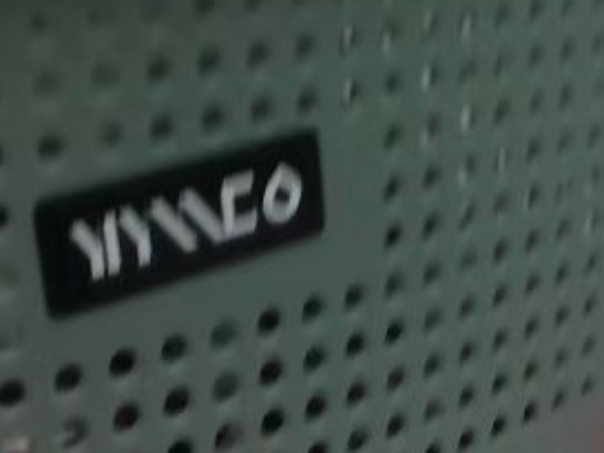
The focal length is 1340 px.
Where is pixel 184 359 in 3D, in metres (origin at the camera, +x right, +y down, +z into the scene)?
(-0.022, 0.024, 0.252)

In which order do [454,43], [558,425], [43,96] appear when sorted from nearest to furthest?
[43,96] < [454,43] < [558,425]

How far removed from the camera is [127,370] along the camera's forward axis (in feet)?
0.805

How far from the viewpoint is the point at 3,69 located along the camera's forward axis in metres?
0.217

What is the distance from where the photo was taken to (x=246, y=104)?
0.244 meters

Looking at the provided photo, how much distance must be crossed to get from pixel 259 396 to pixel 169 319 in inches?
1.11

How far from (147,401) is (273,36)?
0.070m

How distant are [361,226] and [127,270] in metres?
0.052

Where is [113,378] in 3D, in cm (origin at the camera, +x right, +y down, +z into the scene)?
(-3.3, 2.7, 24.4)

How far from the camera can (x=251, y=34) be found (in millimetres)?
240

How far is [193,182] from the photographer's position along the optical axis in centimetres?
24.2

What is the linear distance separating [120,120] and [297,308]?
56 mm

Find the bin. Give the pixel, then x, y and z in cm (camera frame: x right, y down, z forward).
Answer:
(315, 314), at (0.3, 1.7, 26.7)

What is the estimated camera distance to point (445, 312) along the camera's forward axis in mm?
287

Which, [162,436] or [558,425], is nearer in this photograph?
[162,436]

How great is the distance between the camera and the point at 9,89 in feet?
0.717

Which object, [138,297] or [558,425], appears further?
[558,425]

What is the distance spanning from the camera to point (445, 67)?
27.0 cm
